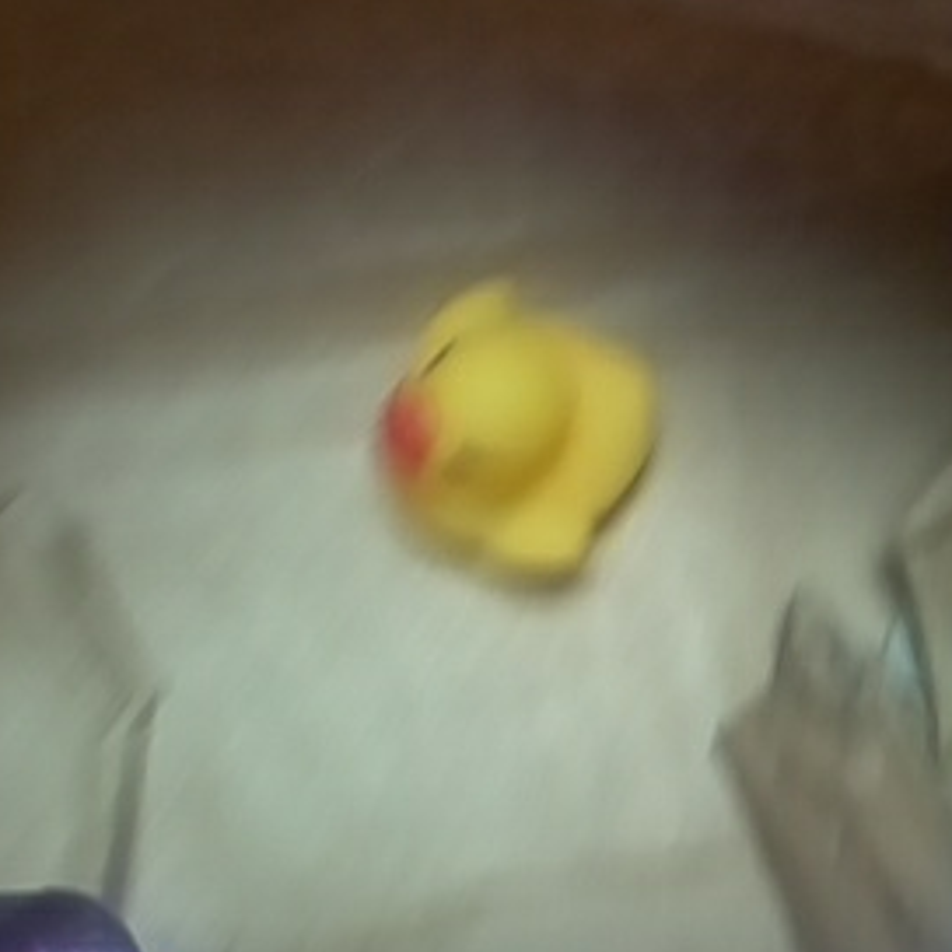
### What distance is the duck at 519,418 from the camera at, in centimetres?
~13.3 cm

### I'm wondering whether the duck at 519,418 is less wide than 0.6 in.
no

